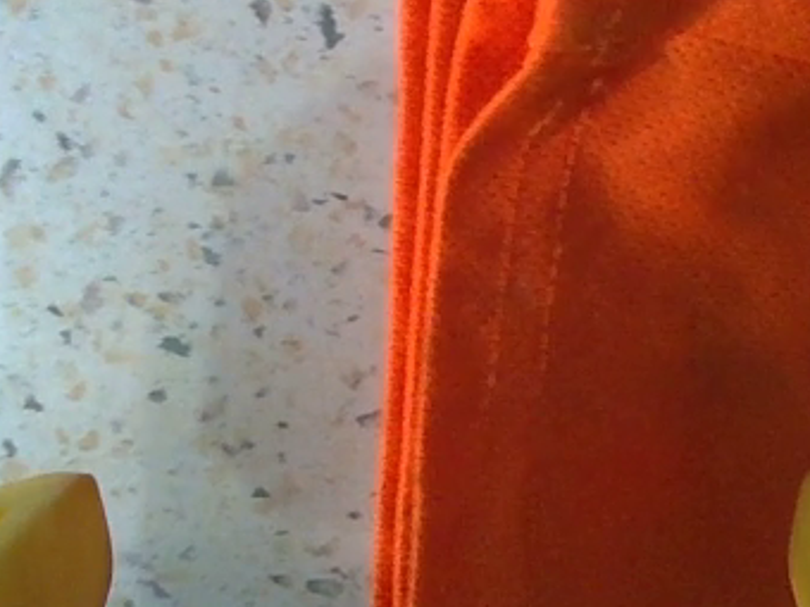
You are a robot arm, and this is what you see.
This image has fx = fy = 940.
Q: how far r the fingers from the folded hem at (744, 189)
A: 5.7 cm
